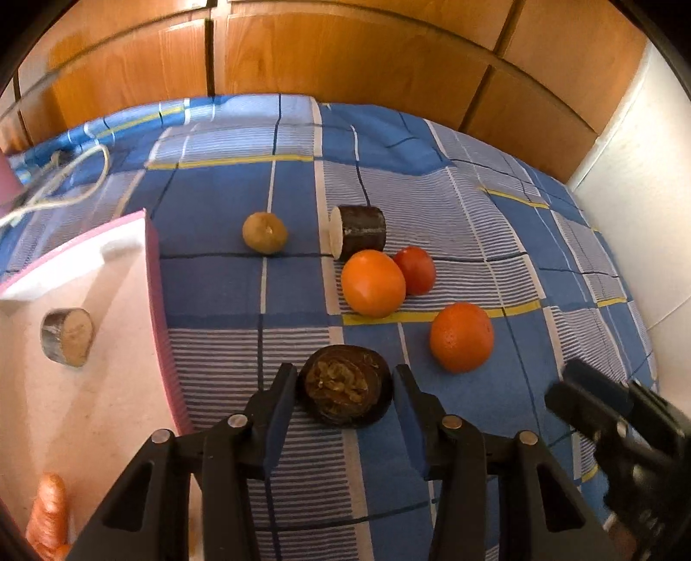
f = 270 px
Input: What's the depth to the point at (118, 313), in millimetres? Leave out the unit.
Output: 116
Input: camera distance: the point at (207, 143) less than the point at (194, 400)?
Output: no
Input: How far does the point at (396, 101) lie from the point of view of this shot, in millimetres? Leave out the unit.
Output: 298
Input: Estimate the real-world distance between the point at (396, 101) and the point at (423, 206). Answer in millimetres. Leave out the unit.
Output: 223
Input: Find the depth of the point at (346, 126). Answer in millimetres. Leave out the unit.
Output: 235
